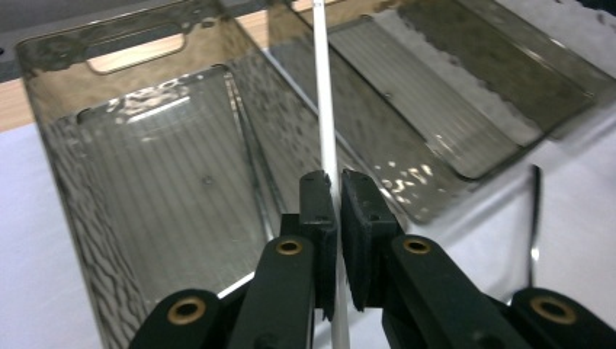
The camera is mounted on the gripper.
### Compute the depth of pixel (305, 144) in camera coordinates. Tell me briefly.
243 mm from the camera.

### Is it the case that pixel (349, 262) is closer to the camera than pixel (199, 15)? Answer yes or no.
yes

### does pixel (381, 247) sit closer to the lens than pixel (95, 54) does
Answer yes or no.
yes

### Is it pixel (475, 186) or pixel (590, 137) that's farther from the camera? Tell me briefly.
That's pixel (590, 137).

